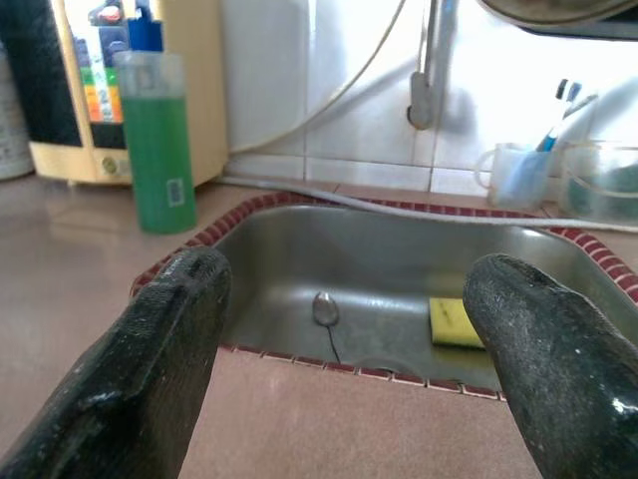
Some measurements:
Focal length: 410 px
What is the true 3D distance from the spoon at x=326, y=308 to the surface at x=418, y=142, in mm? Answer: They're about 275 mm apart.
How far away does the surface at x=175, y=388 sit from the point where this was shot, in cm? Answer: It's about 6.8 cm away.
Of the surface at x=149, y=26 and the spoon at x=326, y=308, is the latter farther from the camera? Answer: Yep.
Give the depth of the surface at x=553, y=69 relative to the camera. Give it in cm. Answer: The surface at x=553, y=69 sits about 51.0 cm away.
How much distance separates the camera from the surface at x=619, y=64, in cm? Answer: 49.4 cm or so.
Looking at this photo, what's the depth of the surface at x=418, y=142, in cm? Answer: Estimated at 58.0 cm.
